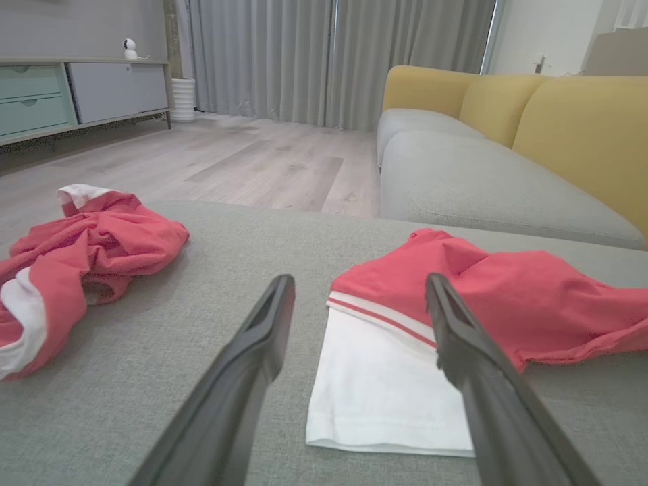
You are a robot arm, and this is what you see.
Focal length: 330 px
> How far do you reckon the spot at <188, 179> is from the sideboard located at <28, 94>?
0.84 m
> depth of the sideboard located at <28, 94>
1.68 m
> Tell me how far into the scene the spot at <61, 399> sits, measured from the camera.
0.22 m
